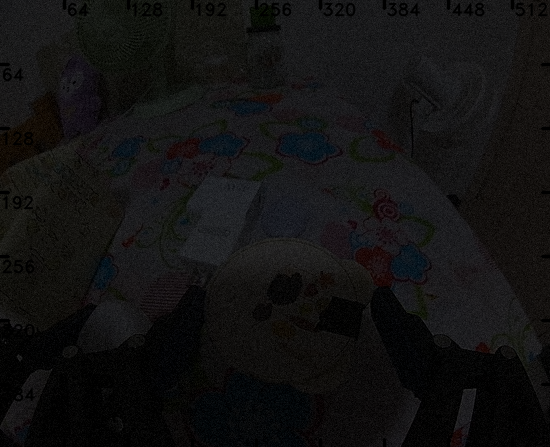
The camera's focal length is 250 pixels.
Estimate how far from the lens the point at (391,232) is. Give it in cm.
19.9 cm

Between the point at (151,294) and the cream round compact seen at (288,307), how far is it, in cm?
12.3 cm

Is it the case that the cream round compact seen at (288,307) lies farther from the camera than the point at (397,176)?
No

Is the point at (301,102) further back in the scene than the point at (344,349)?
Yes

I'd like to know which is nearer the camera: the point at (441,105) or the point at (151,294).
The point at (151,294)

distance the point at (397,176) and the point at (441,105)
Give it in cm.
48.2 cm

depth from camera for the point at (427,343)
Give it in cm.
6.6 cm

